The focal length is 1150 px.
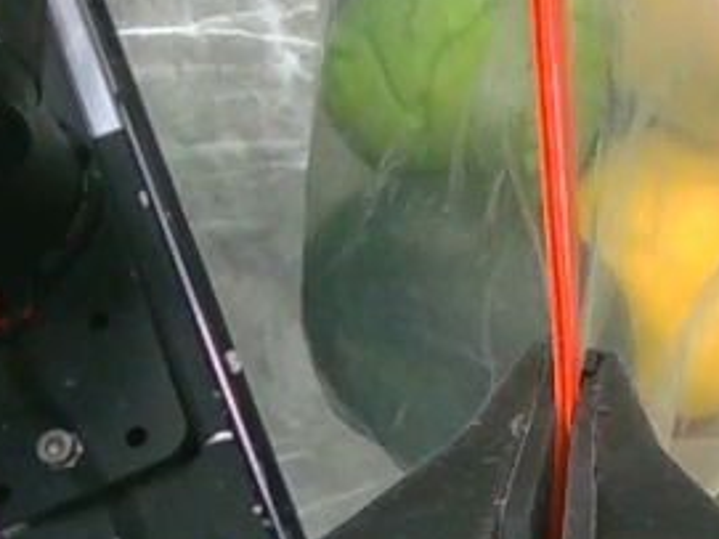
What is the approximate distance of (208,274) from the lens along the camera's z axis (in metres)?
0.390

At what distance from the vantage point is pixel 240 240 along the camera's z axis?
0.394 meters

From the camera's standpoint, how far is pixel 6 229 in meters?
0.351

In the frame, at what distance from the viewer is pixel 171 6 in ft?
1.421

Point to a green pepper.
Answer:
(423, 35)

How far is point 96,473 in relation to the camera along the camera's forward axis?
359 millimetres

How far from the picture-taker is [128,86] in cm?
42.2

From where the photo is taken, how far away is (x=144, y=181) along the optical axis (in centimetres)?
40.6

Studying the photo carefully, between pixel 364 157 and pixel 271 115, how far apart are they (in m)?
0.159

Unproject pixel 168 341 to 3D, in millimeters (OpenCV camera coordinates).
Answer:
(-56, 22, 379)

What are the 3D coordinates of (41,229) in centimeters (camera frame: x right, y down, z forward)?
(-9.0, -1.2, 36.5)

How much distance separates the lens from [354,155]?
26.0 centimetres
